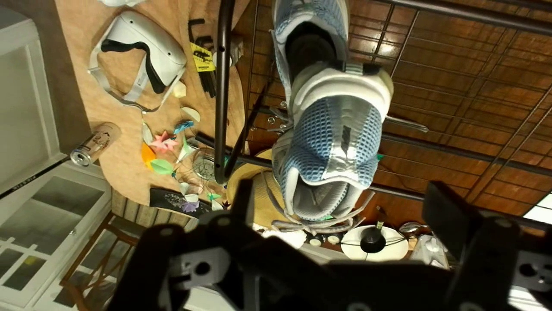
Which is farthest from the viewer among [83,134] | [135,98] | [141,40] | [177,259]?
[83,134]

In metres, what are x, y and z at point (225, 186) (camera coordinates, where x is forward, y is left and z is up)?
(1.002, 0.166, -0.095)

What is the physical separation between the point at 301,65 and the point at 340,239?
85.7 centimetres

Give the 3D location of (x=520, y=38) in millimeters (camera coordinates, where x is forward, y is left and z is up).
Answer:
(638, -488, 239)

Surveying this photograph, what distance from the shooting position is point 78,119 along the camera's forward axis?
6.576 feet

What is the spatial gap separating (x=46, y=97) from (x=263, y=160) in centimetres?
199.5

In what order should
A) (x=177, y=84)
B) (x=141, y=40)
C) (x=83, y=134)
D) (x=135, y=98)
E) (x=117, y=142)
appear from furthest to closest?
(x=83, y=134) > (x=117, y=142) > (x=135, y=98) > (x=177, y=84) > (x=141, y=40)

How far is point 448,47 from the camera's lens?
674 mm

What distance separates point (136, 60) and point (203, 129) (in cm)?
24.7

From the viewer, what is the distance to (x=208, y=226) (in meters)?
0.113

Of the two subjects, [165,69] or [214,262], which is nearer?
[214,262]

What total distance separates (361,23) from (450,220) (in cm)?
62.8

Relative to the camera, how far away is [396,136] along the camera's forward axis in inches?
29.84

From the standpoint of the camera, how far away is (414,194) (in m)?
0.532

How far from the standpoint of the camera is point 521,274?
0.375 feet

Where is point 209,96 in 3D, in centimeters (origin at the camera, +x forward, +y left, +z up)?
(83.4, 18.1, 15.9)

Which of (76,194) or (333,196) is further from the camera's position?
(76,194)

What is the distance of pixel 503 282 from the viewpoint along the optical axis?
79mm

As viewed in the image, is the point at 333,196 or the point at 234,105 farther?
the point at 234,105

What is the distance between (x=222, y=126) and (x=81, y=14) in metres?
0.623

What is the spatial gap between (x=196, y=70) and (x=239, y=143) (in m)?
0.322

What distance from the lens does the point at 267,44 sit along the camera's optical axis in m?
0.723

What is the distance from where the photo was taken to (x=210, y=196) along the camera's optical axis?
3.353 ft
